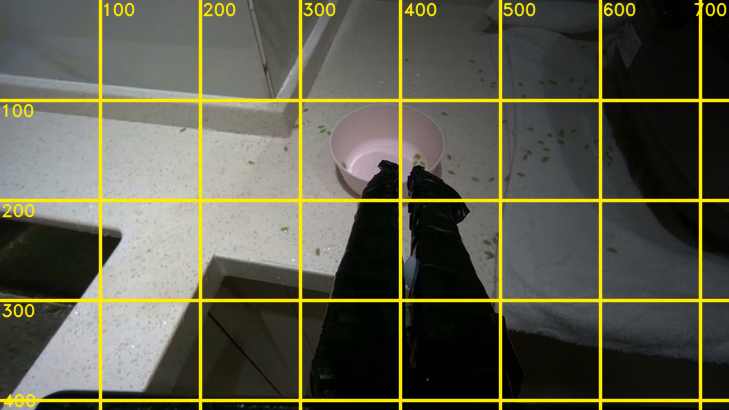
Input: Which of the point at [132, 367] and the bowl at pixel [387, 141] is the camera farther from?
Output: the bowl at pixel [387, 141]
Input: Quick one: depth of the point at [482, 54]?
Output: 23.2 in
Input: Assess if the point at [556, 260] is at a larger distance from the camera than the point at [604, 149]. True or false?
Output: false
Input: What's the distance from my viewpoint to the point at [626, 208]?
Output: 15.4 in
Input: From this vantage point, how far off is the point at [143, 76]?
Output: 17.5 in
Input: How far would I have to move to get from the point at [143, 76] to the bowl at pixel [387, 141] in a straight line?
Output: 12.1 in
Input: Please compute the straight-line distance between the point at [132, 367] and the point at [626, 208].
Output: 19.6 in
